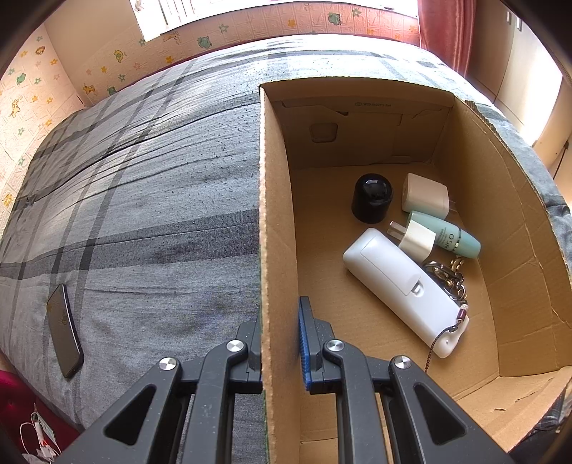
The camera sees the spot at (312, 346) at a depth of 7.8 cm.
In this image, the depth of the spot at (131, 285) is roughly 21.1 cm.
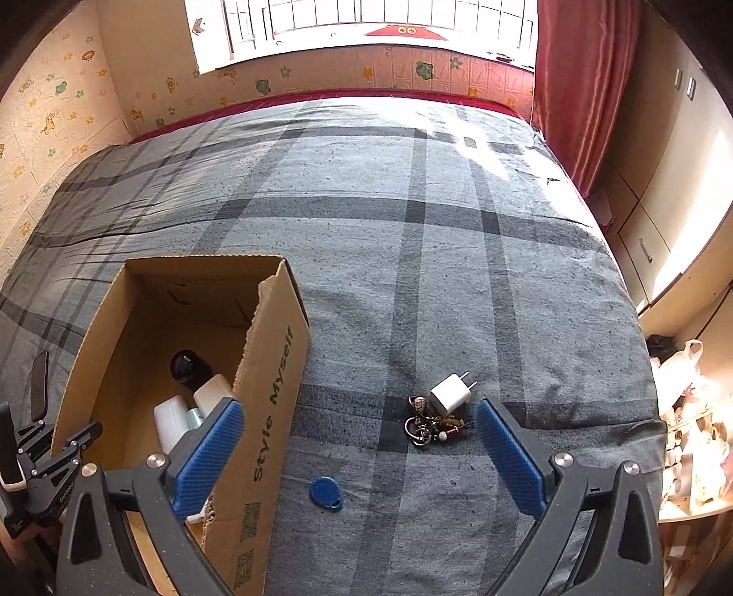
The camera sees the spot at (226, 535) at a depth of 12.1 cm.
In this image, the depth of the spot at (425, 537) is roughly 18.5 cm.
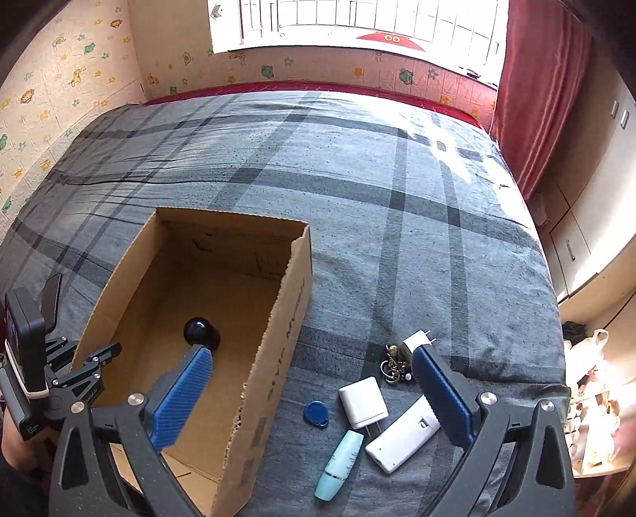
The camera sees the spot at (214, 340) at a depth of 27.2 cm.
In this image, the depth of the spot at (406, 457) is roughly 20.3 cm.
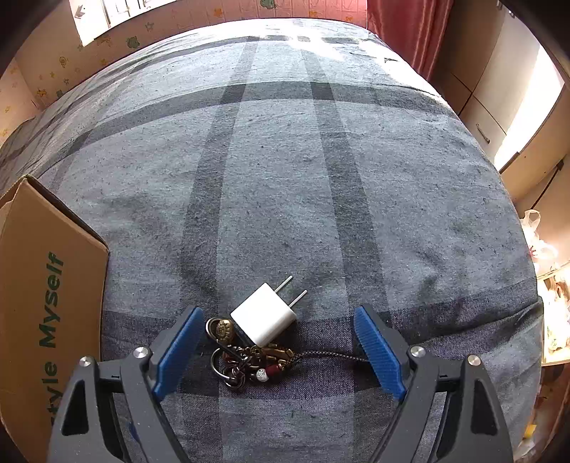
The camera sees the spot at (107, 267) at a depth of 15.1 cm.
In this image, the depth of the spot at (138, 223) is roughly 16.5 cm.
